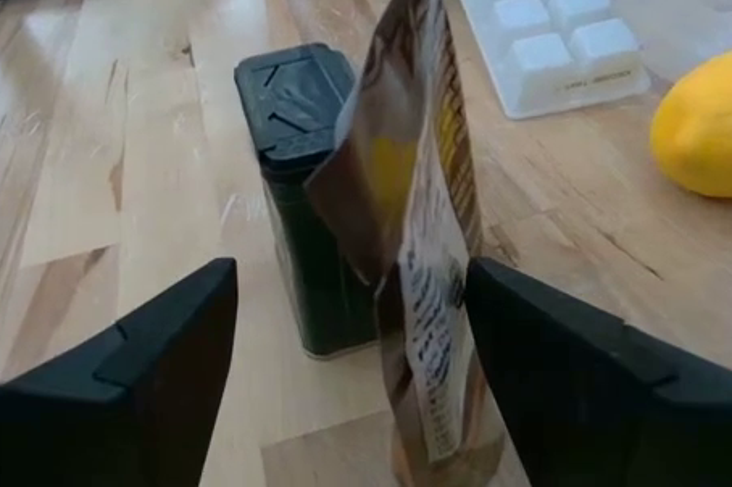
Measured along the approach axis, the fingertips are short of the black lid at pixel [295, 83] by 5.1 cm.
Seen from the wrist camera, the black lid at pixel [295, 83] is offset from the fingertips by 1.4 cm to the left.
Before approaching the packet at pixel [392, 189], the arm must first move 0.4 cm to the right and 2.5 cm up.
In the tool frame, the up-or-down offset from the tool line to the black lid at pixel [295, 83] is 3.4 cm up.
